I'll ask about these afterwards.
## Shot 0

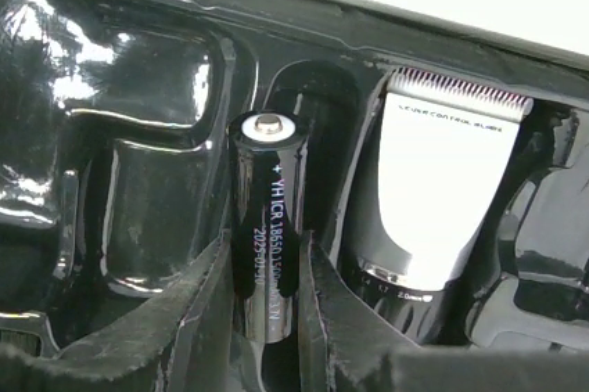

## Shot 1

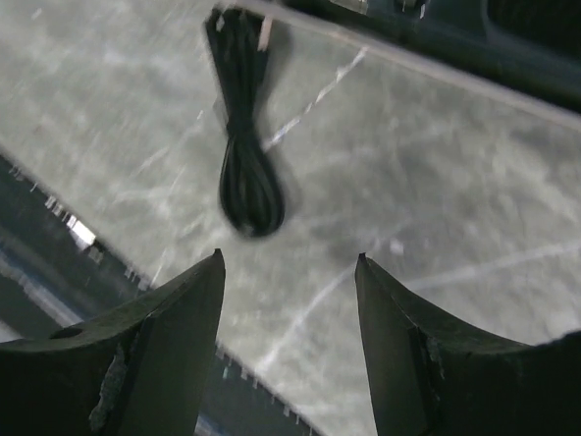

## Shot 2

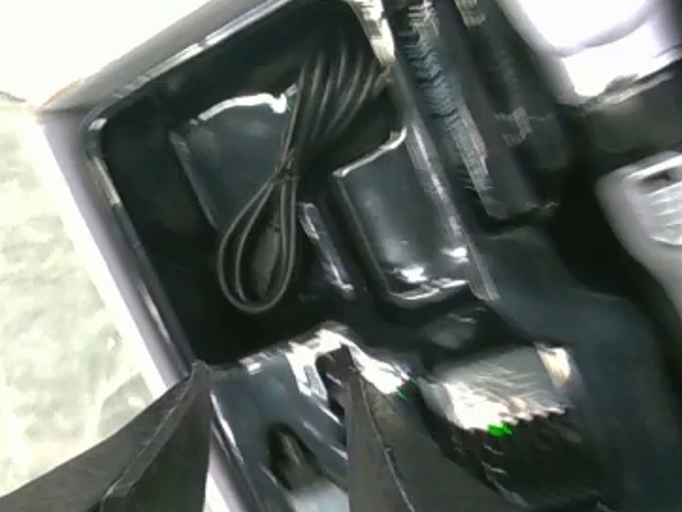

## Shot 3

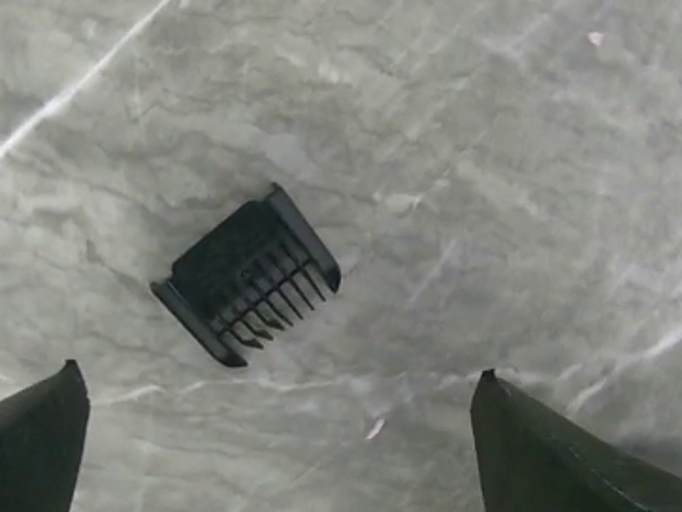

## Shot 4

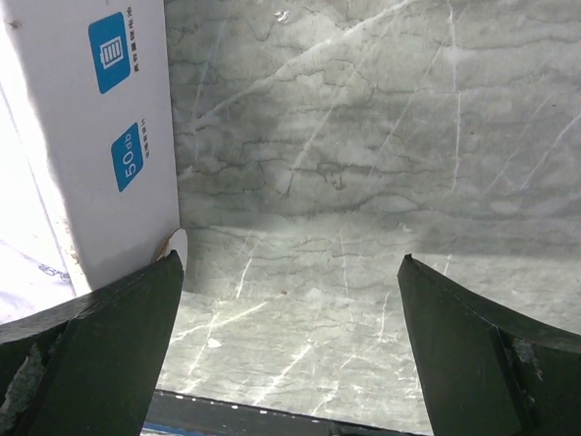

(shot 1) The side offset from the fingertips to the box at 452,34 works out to 0.050 meters right.
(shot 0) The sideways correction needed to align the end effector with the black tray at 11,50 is 0.080 meters left.
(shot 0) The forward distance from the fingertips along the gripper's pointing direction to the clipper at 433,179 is 0.016 meters.
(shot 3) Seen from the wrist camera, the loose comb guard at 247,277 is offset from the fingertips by 0.012 meters left.
